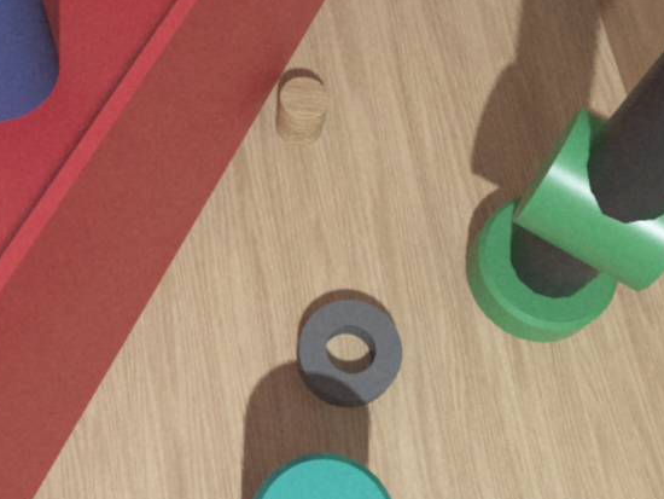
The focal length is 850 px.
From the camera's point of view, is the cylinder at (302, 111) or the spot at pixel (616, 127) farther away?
the cylinder at (302, 111)
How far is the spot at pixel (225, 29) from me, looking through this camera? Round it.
approximately 44 centimeters
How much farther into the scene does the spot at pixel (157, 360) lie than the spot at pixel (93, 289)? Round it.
approximately 11 centimeters
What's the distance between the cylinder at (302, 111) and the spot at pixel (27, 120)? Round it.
approximately 19 centimeters
